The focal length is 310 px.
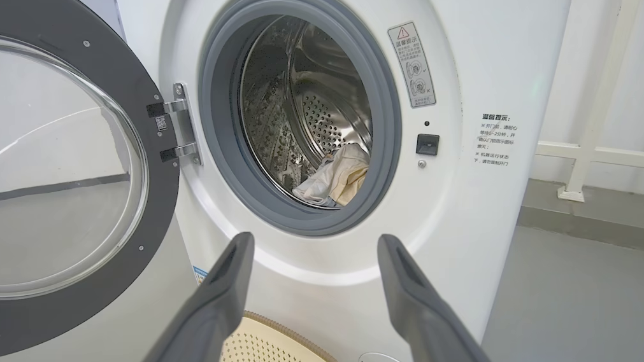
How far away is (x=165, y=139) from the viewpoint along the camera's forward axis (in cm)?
46.6

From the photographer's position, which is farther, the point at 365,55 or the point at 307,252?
the point at 307,252

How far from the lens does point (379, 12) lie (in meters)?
0.293

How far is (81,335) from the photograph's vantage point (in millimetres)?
616

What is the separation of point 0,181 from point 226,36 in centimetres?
32.2

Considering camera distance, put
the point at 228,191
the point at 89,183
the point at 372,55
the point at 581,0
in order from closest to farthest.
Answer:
the point at 372,55 < the point at 89,183 < the point at 228,191 < the point at 581,0

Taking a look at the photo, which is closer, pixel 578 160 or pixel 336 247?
pixel 336 247

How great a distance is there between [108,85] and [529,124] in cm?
47.6

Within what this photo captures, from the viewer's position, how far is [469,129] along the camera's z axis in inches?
11.00

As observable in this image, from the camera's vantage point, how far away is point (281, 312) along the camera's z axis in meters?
0.534

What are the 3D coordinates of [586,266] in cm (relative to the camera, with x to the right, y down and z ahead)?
(67.6, 22.0, 80.2)

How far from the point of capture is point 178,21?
1.358 feet

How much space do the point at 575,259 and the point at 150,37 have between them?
1.077 m

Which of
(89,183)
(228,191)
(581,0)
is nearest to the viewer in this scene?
(89,183)

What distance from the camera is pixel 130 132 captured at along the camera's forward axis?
0.429 metres

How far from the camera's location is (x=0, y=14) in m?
0.306

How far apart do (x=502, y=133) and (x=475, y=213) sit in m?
0.080

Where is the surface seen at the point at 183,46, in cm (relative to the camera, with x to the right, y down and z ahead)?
(-19.4, -18.9, 43.0)

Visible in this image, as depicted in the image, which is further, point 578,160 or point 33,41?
point 578,160

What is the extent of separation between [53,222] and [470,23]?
0.525 metres

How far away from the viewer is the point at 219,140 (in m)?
0.480

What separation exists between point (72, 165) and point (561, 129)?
1.164 meters

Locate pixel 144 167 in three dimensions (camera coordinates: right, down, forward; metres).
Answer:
(-0.265, -0.021, 0.452)
